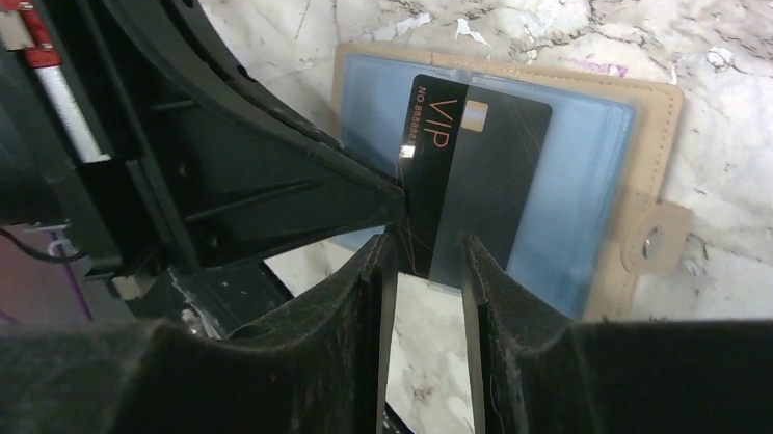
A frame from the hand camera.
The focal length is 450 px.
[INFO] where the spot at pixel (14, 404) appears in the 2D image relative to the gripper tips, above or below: Below.
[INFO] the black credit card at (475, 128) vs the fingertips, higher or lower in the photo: Higher.
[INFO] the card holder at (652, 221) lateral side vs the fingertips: Right.
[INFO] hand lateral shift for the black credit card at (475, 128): Right: 0.7 in.
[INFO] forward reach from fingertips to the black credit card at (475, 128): 2.2 in.
